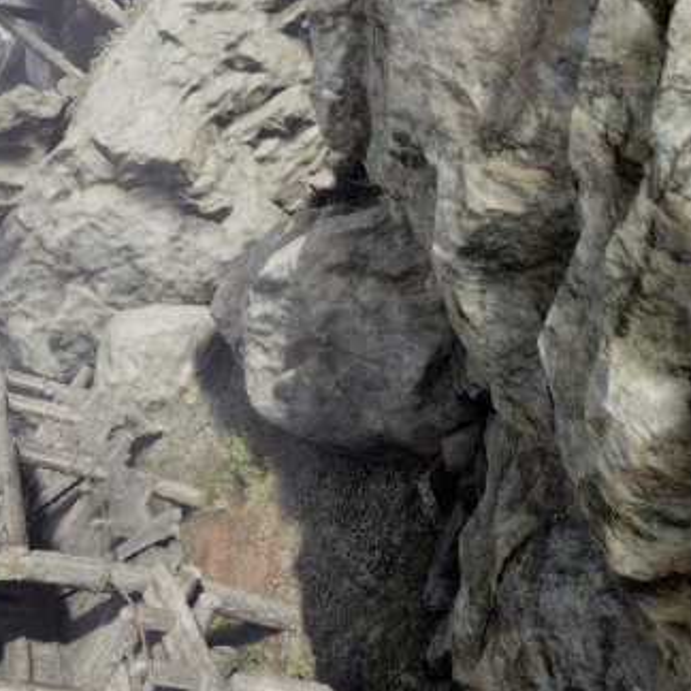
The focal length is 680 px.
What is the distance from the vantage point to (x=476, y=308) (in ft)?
11.7

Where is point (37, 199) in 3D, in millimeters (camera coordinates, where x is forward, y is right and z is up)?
(18746, -7899, 3836)

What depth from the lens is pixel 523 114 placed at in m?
3.05

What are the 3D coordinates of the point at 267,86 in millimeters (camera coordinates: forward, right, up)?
(16796, -1795, 6316)

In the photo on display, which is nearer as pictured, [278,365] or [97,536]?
[278,365]

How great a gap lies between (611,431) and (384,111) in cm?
418

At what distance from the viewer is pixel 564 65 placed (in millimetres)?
2813

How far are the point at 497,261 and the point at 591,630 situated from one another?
2831 millimetres

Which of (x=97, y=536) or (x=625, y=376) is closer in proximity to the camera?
(x=625, y=376)

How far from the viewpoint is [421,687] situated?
9132mm

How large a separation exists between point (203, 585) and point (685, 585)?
1066cm

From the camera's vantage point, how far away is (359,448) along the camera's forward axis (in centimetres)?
1186

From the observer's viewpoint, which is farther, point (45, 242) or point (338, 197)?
point (45, 242)

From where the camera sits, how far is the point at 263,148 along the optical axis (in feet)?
56.6

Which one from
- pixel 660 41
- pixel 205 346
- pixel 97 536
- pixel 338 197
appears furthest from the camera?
pixel 205 346

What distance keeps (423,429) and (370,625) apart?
3075 millimetres

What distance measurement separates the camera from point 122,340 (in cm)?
1812

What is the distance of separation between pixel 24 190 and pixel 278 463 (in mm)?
10676

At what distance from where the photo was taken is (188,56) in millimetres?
17125

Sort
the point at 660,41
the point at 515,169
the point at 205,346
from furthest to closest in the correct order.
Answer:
1. the point at 205,346
2. the point at 515,169
3. the point at 660,41

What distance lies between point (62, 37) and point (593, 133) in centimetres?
2412

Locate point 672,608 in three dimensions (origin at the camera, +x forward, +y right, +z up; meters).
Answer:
(1.38, 0.69, -0.55)

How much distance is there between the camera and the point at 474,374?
8830mm
